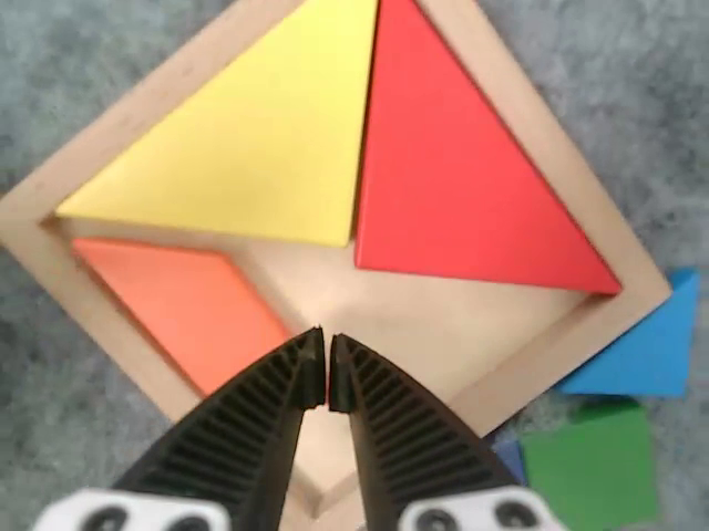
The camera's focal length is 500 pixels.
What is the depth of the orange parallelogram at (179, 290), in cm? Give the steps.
Physical span ≈ 2.6 cm
Edges: (141, 324), (220, 255)
Apparent span = √((220 − 141)² + (324 − 255)²) = 105 px
Distance from the camera = focal length × physical span ÷ apparent span = 500 × 2.6 ÷ 105 = 12.4 cm
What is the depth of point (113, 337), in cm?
12.5
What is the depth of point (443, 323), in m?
0.134
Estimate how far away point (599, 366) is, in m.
0.132
